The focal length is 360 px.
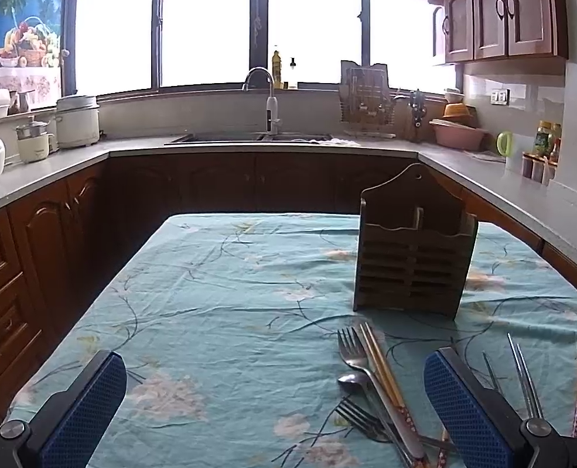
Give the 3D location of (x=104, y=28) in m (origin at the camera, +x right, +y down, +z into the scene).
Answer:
(-1.206, -1.390, 1.910)

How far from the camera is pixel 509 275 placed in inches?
21.56

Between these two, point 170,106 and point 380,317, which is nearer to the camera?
point 380,317

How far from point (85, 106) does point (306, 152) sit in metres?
1.258

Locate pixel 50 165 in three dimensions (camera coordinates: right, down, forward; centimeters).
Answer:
(-99.8, -29.8, 127.6)

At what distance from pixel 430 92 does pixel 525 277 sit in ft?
6.071

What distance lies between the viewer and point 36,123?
4.455 feet

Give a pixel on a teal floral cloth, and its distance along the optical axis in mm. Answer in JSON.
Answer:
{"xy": [224, 304], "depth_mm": 468}

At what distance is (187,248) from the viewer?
0.626m

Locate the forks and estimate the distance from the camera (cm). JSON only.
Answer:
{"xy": [355, 362], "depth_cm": 36.6}

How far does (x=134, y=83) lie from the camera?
206.8 centimetres

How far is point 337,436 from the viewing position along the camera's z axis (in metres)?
0.274

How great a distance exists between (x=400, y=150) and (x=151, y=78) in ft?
5.189

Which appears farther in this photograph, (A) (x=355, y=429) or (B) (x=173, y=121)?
(B) (x=173, y=121)

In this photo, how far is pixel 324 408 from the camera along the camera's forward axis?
30.7 cm

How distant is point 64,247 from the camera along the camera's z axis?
1211 millimetres

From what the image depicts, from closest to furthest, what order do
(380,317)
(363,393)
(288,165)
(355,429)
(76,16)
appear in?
(355,429)
(363,393)
(380,317)
(288,165)
(76,16)

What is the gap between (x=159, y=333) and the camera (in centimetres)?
40.2

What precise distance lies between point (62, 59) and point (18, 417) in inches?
97.42
